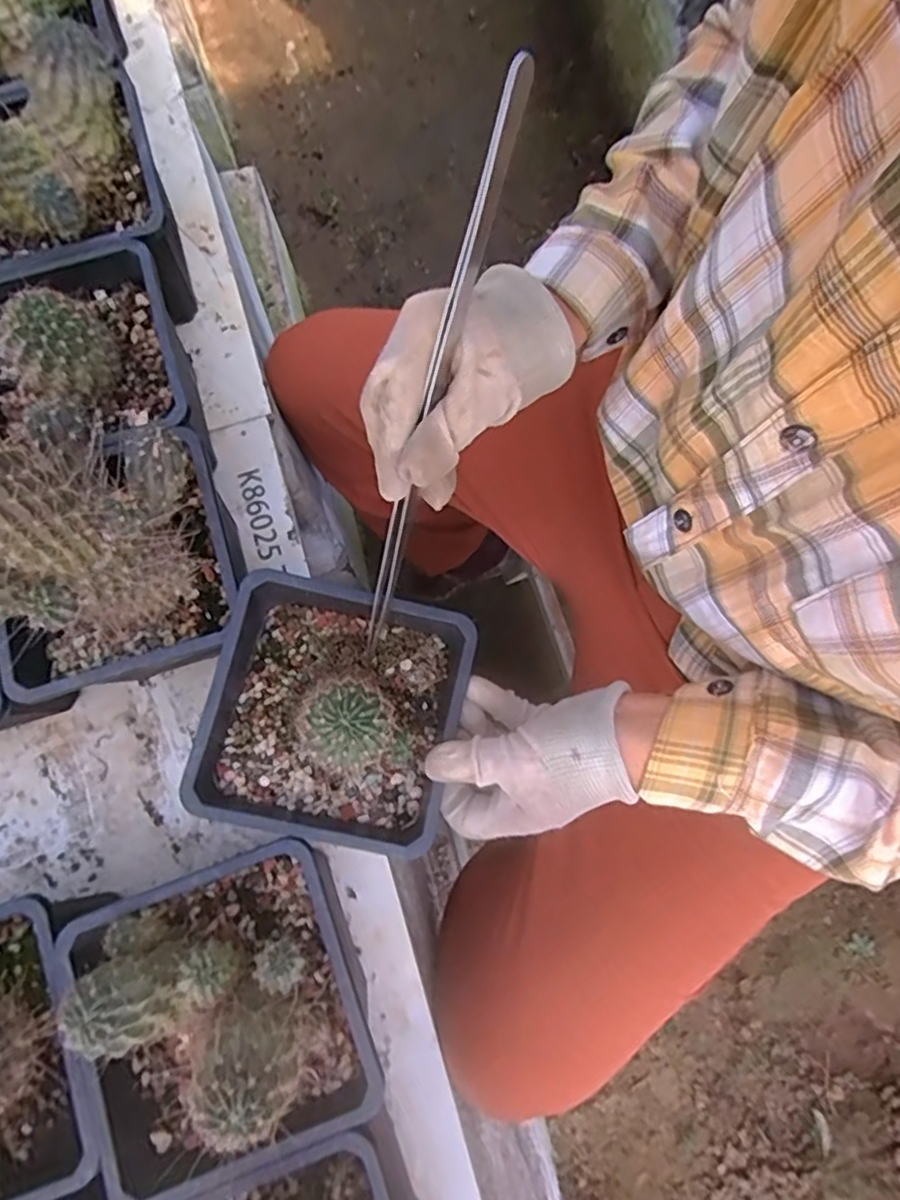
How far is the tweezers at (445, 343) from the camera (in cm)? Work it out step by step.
Edge pixels: (525, 52), (370, 642)
Real size across the view ≈ 28.7 cm
Size in the image = √((525 - 370)² + (642 - 52)²) = 610 px
Focal length ≈ 630 px
Depth = focal length · real size / size in the image = 630 · 28.7 / 610 = 29.6 cm
